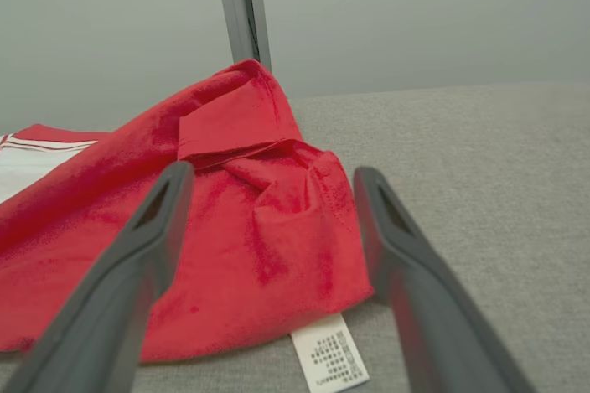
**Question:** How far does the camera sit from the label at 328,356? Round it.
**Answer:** The label at 328,356 sits about 18 cm away.

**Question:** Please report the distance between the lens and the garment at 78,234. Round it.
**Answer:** Maybe 25 cm.

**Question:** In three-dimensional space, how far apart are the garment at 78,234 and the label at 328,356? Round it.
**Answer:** approx 17 cm

